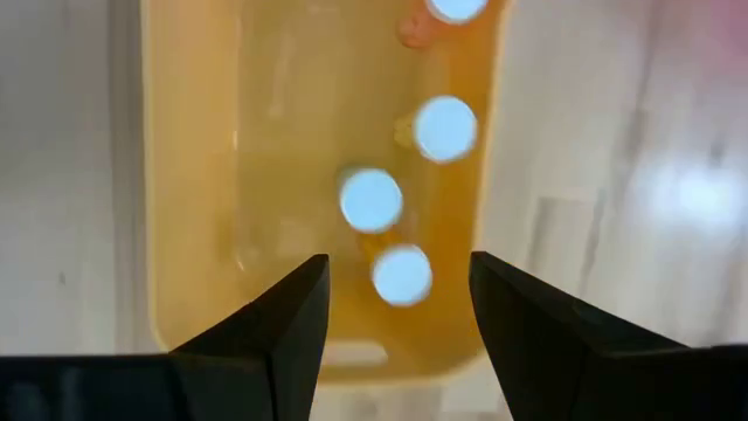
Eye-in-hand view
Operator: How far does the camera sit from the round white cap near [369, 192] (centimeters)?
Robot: About 16.1 centimetres.
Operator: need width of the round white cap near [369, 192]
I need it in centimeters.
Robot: About 2.7 centimetres.
